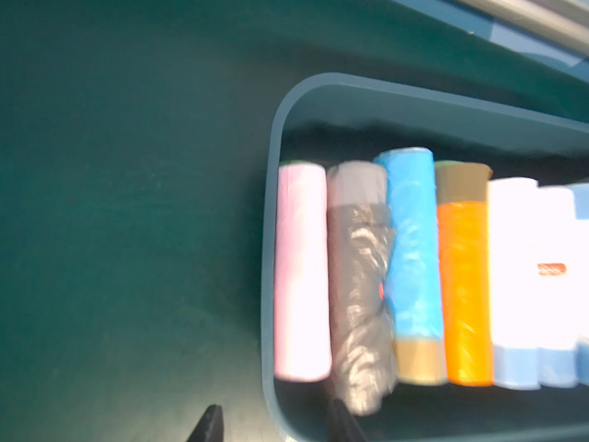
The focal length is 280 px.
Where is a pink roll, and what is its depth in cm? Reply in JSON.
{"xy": [302, 346], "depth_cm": 17.2}
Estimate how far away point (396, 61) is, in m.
0.282
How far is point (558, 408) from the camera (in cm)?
24.6
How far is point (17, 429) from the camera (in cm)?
20.5
